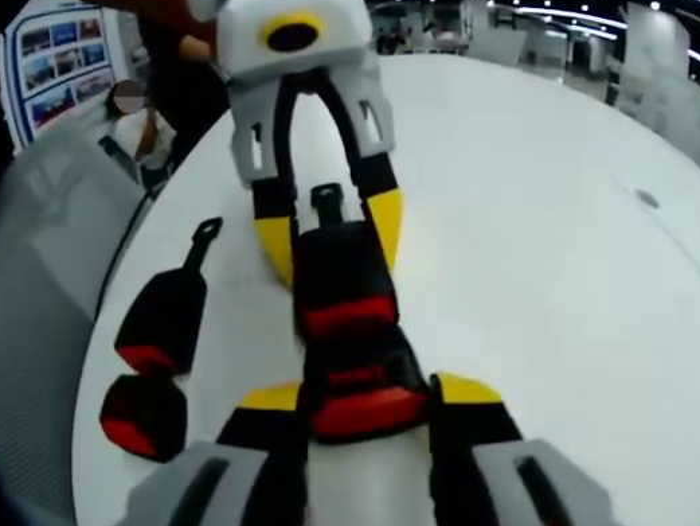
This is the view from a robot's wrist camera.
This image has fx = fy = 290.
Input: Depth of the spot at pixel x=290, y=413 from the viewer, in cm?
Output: The depth of the spot at pixel x=290, y=413 is 8 centimetres.
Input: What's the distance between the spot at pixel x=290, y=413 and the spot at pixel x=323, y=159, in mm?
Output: distance from the spot at pixel x=290, y=413 to the spot at pixel x=323, y=159 is roughly 282 millimetres
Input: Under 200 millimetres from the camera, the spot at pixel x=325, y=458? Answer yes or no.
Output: yes
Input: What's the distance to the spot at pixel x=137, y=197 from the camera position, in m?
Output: The spot at pixel x=137, y=197 appears at a camera distance of 0.30 metres.
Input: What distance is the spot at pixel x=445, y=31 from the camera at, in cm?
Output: In camera coordinates, the spot at pixel x=445, y=31 has a depth of 347 centimetres.
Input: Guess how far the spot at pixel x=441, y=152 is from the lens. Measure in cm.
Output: The spot at pixel x=441, y=152 appears at a camera distance of 29 centimetres.
